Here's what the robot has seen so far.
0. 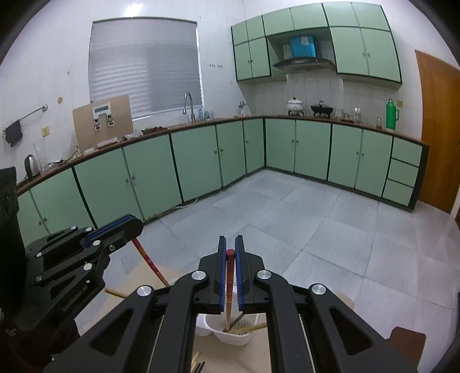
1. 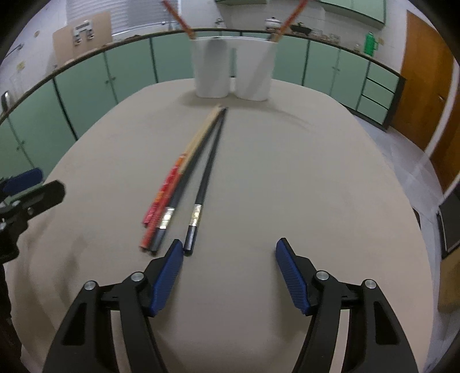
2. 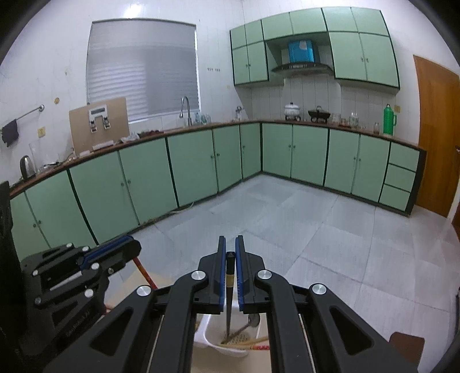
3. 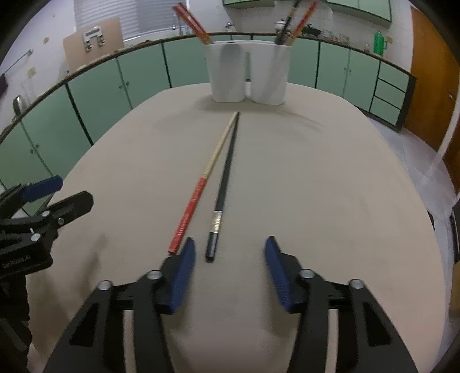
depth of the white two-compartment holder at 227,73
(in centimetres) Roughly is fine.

26 cm.

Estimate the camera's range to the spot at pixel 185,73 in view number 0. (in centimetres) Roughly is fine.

179 cm.

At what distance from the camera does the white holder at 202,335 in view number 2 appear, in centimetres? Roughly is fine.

18 cm.

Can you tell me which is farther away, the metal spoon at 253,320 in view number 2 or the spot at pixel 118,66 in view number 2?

The spot at pixel 118,66 in view number 2.

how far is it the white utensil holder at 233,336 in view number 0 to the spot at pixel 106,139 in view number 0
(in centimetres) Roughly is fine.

161 cm.

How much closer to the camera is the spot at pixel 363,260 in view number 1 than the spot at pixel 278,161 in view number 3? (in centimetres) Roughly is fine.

7 cm.

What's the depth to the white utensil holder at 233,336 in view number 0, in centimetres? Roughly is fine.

18 cm.

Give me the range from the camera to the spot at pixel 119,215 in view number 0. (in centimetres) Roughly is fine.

127 cm.

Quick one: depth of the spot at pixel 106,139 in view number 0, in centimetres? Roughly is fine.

119 cm.

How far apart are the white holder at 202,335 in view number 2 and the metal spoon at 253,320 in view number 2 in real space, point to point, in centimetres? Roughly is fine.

7 cm.

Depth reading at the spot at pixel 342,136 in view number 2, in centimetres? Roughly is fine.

155 cm.

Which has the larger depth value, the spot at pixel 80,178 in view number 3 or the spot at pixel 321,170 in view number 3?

The spot at pixel 80,178 in view number 3.

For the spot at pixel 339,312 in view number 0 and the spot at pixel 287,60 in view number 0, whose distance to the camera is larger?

The spot at pixel 287,60 in view number 0.

